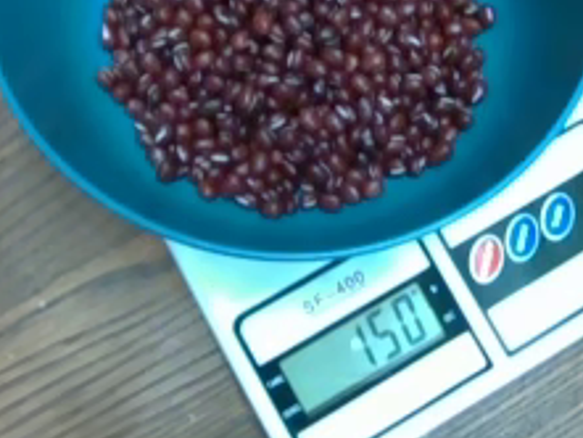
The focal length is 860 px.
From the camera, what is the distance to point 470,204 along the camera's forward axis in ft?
0.672

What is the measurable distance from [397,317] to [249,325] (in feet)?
0.158

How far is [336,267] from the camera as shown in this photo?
28.5 centimetres

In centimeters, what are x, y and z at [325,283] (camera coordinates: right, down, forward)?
(1.2, 2.1, 28.5)

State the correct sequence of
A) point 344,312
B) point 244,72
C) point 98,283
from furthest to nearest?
point 98,283 → point 344,312 → point 244,72

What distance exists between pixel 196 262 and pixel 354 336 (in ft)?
0.187

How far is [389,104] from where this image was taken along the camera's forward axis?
10.31 inches

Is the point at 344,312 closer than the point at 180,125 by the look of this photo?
No

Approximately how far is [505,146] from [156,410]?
147 mm

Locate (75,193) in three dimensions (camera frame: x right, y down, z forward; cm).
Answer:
(-7.7, -0.9, 31.0)

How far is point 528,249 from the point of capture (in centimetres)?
28.9

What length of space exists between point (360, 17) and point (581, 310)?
12.3cm

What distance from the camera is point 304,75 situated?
0.260 m

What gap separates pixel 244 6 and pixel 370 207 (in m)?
0.072

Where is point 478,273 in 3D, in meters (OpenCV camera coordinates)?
(0.063, 0.018, 0.287)

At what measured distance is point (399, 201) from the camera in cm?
25.9

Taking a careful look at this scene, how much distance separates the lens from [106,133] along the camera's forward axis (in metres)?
0.259

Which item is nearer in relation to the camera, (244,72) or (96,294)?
(244,72)

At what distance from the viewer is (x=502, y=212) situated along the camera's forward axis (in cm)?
28.9

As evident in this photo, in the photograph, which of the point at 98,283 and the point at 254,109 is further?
the point at 98,283

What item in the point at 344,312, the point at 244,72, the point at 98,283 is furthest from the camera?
the point at 98,283

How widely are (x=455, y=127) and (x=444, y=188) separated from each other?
0.026 meters

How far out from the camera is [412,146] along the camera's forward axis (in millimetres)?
265
